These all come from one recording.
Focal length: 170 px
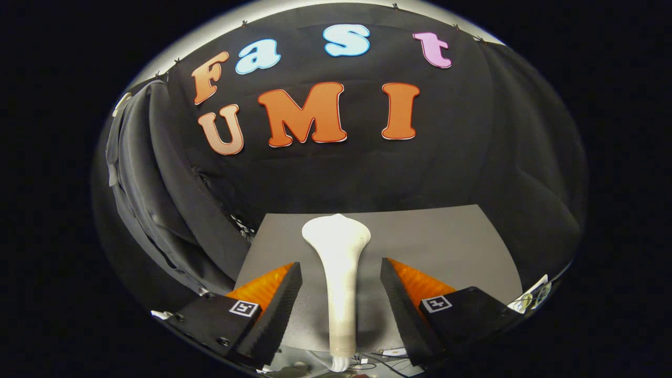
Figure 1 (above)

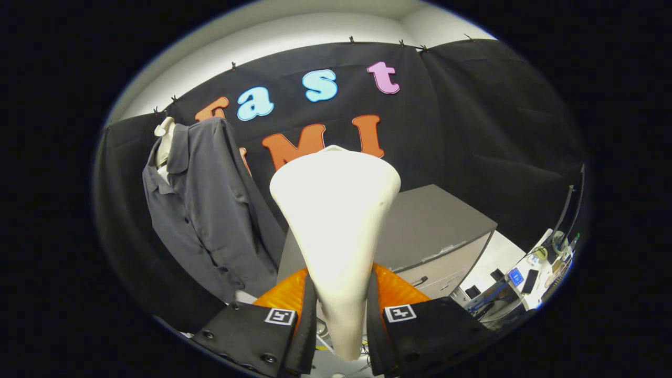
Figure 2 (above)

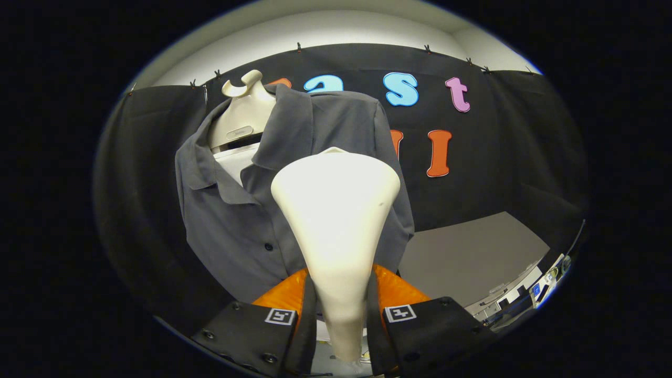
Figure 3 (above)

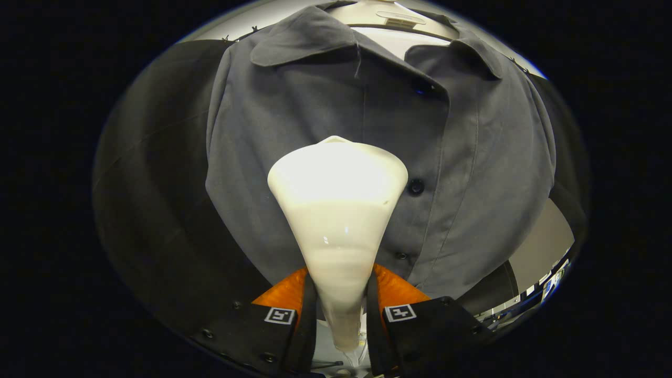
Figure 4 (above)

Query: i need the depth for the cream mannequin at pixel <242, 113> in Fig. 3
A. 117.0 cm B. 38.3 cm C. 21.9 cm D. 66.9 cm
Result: C
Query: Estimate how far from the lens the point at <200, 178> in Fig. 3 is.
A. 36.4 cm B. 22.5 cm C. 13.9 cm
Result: B
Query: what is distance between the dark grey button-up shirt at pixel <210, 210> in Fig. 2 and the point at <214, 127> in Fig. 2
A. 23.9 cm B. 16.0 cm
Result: A
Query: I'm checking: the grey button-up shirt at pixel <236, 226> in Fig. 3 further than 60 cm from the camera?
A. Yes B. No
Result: B
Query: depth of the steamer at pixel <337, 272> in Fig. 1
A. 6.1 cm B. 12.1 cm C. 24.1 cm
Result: C
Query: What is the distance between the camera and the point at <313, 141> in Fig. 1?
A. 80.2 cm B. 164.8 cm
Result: A
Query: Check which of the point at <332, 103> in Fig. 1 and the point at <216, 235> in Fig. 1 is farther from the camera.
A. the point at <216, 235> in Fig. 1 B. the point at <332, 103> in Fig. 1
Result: B
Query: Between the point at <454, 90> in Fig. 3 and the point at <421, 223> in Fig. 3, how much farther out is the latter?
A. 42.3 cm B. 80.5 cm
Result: A
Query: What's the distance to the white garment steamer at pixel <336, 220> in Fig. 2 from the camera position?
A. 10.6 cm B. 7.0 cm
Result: A
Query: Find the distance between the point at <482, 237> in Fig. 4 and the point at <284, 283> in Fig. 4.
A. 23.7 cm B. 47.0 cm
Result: A
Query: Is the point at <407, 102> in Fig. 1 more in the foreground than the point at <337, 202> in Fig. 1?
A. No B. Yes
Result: B
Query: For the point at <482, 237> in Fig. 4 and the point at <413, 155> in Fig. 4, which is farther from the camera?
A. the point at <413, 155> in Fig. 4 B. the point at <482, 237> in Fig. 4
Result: B
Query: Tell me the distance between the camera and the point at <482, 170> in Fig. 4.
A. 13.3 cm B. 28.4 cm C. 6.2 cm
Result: A
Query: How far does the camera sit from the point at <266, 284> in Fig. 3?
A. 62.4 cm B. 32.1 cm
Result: B
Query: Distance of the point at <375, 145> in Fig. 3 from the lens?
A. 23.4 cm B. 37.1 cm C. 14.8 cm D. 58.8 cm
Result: A
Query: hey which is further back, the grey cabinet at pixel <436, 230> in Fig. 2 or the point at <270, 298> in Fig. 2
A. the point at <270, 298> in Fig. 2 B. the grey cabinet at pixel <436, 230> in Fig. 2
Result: B
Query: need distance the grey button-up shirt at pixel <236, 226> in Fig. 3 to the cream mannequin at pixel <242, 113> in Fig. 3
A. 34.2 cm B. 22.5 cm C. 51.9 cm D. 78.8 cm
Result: B
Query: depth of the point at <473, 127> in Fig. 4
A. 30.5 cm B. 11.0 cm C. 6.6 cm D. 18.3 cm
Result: B
